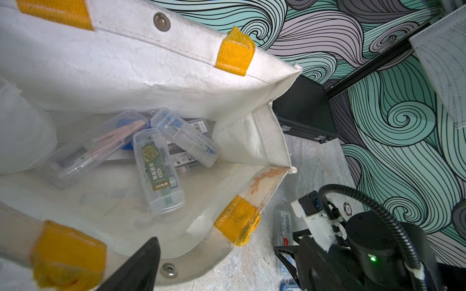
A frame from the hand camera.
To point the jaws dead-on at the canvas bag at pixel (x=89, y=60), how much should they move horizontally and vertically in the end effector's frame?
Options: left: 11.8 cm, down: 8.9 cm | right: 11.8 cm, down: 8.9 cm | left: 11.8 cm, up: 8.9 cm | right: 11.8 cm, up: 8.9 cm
left: 11.8 cm, up: 8.9 cm

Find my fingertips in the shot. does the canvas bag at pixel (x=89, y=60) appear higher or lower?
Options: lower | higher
higher

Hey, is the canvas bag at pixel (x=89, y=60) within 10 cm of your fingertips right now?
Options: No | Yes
No

